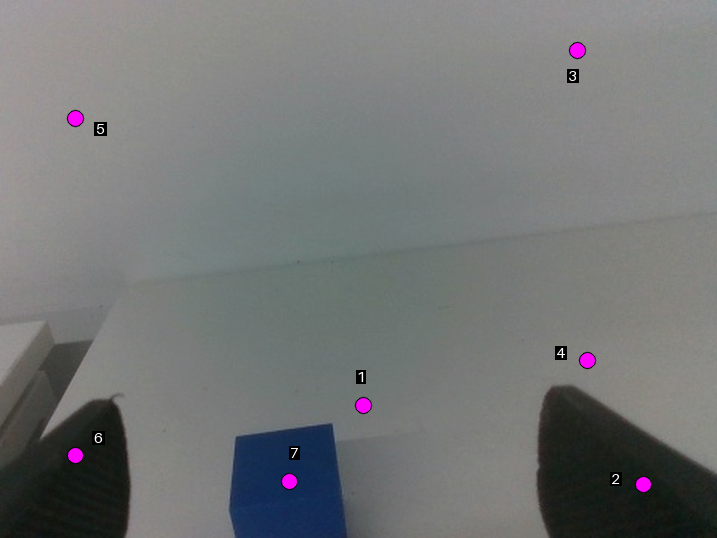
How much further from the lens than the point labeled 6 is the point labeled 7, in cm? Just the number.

21.6

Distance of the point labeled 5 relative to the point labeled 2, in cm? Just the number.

58.0

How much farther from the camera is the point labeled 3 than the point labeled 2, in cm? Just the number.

48.6

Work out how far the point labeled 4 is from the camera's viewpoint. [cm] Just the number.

46.1

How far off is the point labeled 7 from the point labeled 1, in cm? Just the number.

13.7

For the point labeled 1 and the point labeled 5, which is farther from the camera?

point labeled 5

